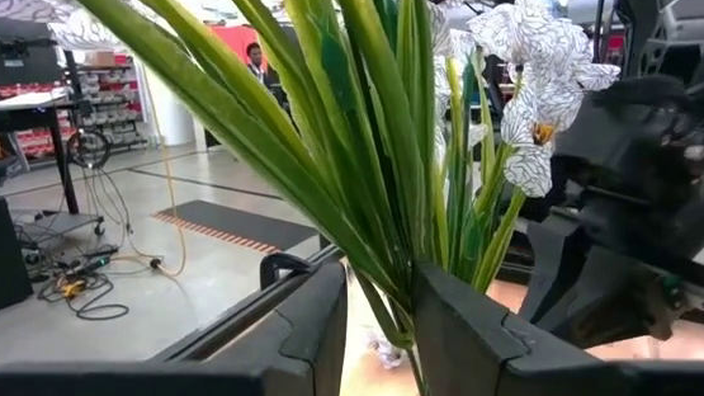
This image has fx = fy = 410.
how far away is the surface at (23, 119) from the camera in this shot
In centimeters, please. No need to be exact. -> The camera is 254 cm from the surface at (23, 119).
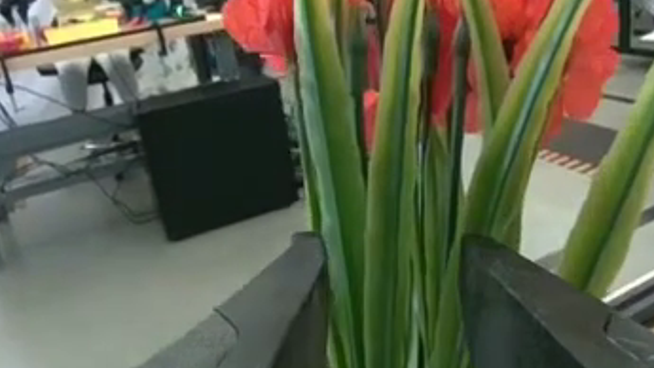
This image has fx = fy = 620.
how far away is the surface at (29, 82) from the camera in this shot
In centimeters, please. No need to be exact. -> The camera is 287 cm from the surface at (29, 82).
